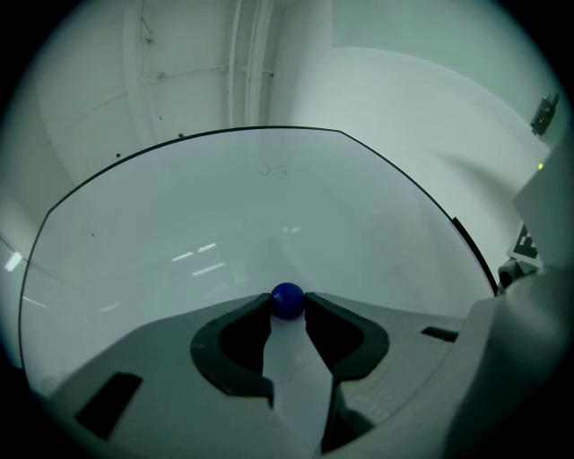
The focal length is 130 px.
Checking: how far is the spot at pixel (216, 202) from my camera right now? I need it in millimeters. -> 158 mm
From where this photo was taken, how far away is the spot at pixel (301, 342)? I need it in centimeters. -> 8.8 cm
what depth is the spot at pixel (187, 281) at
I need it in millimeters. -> 100 mm
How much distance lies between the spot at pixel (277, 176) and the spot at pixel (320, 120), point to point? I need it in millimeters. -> 1336 mm
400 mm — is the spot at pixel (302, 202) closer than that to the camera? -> yes
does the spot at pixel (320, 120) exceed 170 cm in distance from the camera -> no
